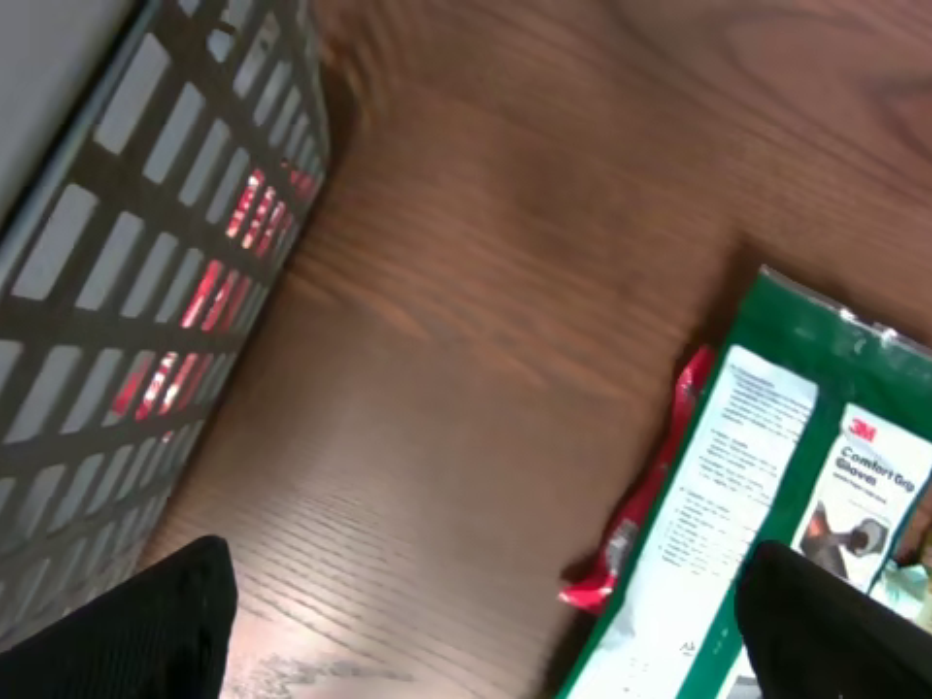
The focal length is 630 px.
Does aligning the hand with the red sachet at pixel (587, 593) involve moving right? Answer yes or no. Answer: yes
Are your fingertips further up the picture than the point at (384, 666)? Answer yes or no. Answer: yes
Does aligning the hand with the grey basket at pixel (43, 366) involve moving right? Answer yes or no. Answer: no
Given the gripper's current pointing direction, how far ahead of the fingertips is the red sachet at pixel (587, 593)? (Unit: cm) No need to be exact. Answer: approx. 19cm
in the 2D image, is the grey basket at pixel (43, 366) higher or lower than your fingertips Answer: higher
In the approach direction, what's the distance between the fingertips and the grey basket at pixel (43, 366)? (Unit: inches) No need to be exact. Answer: approx. 2in
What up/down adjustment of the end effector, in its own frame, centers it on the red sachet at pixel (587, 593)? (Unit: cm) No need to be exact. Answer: down: 21cm
